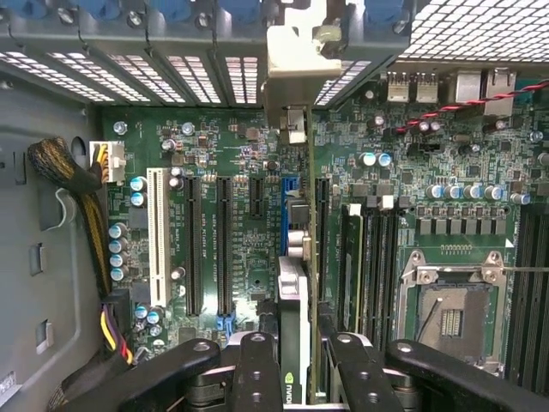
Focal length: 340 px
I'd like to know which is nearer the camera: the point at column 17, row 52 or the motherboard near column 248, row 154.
the point at column 17, row 52
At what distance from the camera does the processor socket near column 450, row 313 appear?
23.2cm
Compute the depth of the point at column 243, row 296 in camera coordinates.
22.5cm
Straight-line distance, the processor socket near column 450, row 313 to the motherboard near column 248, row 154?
17.6cm
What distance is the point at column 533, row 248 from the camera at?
23.1cm
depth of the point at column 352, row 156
21.9cm
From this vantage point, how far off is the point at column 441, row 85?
20.3cm
